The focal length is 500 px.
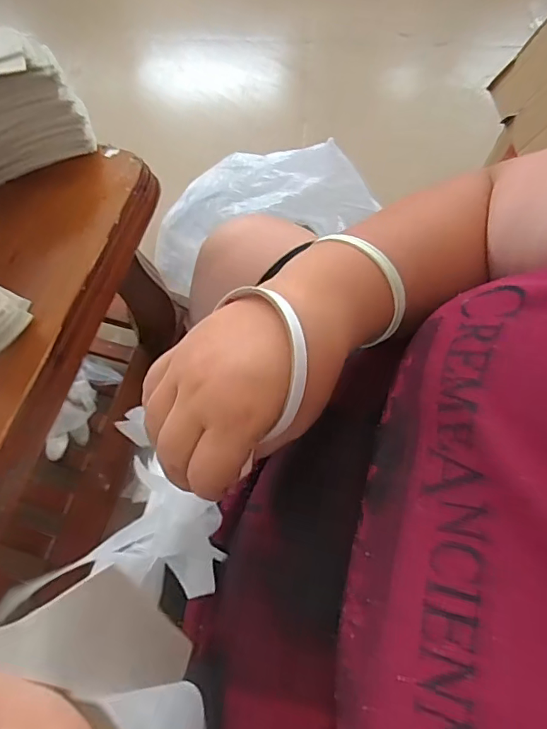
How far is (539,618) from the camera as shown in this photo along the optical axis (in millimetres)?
181

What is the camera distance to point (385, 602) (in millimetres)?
214

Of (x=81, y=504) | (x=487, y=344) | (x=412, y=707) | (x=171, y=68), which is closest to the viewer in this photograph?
(x=412, y=707)

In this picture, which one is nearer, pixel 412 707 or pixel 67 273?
pixel 412 707

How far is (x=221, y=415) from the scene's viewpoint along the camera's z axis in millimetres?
239

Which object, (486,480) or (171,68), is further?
(171,68)

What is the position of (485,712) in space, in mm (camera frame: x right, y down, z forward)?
(63, 102, 177)

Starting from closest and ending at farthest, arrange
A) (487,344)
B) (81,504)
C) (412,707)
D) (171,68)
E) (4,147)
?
(412,707), (487,344), (4,147), (81,504), (171,68)

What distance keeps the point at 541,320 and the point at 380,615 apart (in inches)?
5.40

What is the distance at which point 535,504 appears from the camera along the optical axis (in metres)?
0.193

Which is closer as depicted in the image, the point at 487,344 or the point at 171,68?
the point at 487,344

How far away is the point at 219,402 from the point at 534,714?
0.149 m

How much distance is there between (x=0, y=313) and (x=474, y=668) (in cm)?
36.8

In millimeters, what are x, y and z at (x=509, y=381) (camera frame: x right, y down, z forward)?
(97, 3, 220)

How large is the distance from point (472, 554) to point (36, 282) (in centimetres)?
43.3

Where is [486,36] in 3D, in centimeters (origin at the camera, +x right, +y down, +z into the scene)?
(53.0, -83.3, 118.0)

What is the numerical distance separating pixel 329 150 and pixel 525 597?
617mm

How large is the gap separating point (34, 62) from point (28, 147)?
0.302 ft

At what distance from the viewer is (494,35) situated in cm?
118.0

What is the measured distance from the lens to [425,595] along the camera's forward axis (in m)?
0.205

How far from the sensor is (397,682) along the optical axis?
19.6 centimetres

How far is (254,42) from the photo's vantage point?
1.173 metres

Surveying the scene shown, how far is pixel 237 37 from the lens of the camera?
3.881ft
